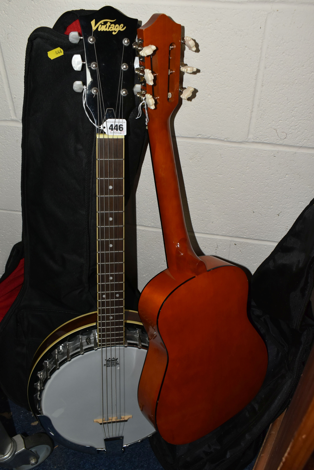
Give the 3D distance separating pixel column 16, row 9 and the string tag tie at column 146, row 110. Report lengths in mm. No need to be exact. 397 mm
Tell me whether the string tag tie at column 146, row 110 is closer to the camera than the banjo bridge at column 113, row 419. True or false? True
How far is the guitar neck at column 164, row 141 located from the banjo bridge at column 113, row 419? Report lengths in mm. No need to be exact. 692 mm
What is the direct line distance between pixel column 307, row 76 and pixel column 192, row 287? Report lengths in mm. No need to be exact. 548 mm
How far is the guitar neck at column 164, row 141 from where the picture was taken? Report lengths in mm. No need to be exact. 865 mm
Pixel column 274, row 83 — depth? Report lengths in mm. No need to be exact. 949 mm
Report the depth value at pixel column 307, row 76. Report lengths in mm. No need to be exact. 932 mm
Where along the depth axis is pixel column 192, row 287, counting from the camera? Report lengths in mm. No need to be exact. 892 mm
